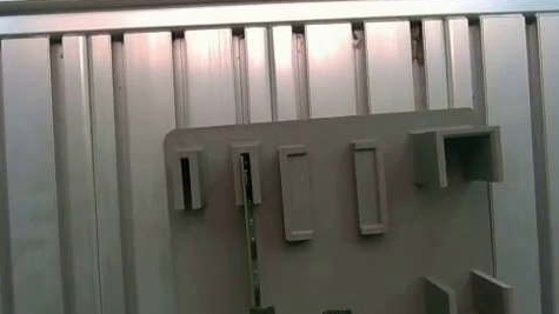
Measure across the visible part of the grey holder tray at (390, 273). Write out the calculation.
True size ≈ 20.5 cm
Edges: (178, 282), (492, 258)
Apparent size = √((492 - 178)² + (282 - 258)²) = 315 px
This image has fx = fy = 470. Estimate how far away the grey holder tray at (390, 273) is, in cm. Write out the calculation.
Distance from the camera = focal length · true size / apparent size = 470 · 20.5 / 315 = 30.6 cm
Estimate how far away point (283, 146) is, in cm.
29.3
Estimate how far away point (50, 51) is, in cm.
30.8
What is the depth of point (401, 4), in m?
0.312
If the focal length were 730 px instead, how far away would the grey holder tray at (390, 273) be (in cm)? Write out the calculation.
Distance from the camera = focal length · true size / apparent size = 730 · 20.5 / 315 = 47.5 cm
